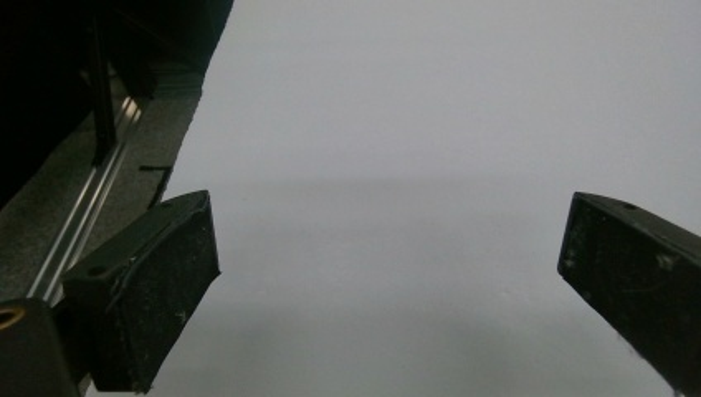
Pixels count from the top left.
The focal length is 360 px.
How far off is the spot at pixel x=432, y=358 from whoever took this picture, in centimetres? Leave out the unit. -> 12.0
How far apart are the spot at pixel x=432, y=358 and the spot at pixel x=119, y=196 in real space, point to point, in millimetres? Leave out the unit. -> 1214
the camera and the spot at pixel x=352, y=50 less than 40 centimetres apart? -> yes
